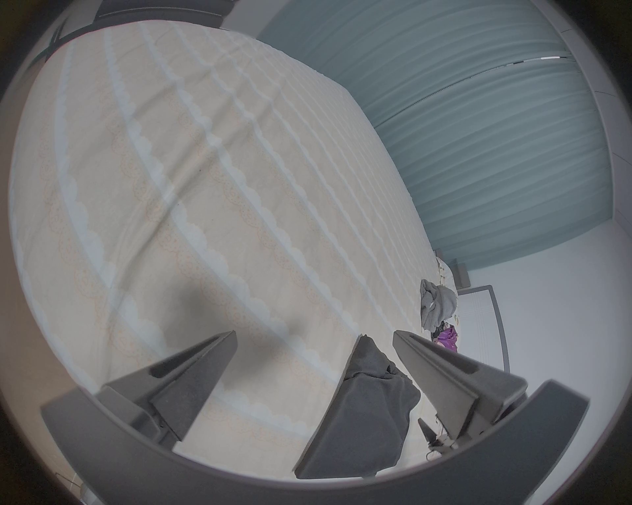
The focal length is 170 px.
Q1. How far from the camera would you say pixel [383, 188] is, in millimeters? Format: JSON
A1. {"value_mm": 566}

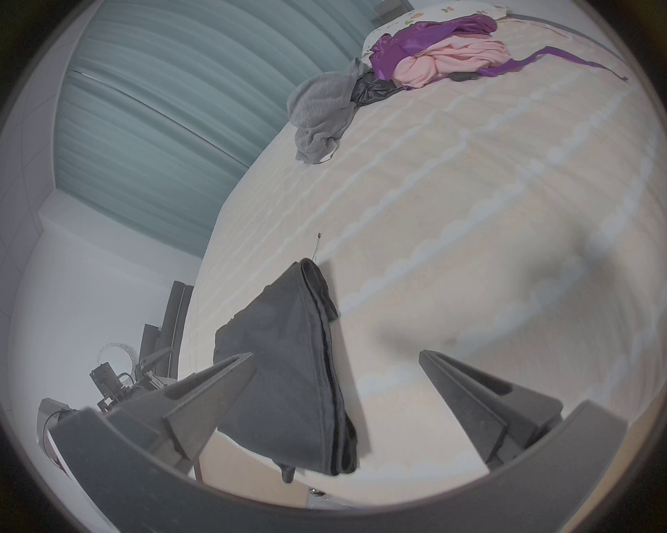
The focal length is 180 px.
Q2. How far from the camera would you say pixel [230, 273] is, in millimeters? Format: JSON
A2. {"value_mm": 456}

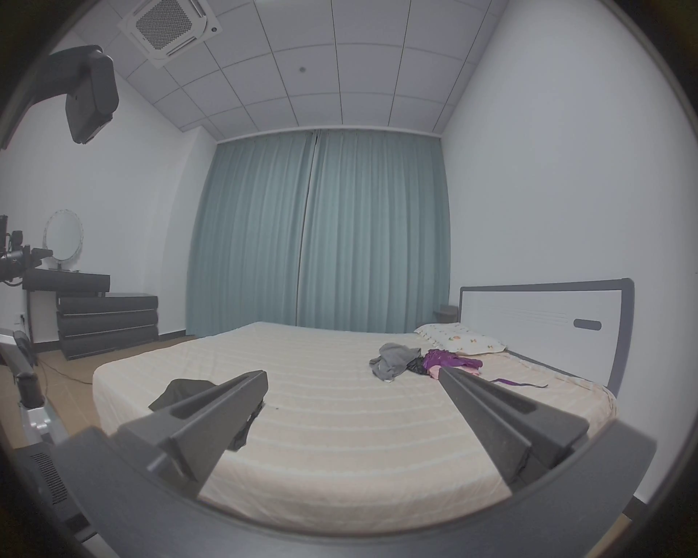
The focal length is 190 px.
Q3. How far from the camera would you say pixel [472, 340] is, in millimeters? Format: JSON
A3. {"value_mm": 1040}

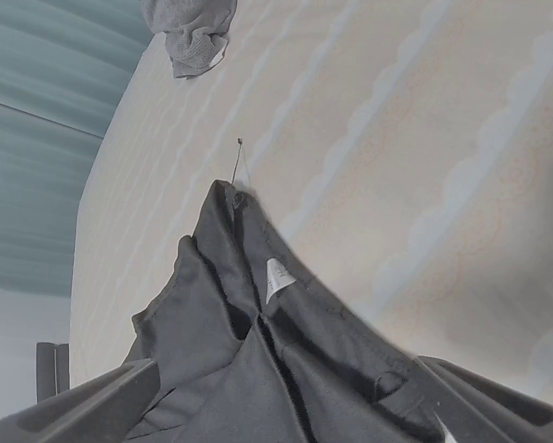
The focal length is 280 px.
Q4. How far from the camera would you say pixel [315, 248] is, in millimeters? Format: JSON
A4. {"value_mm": 169}

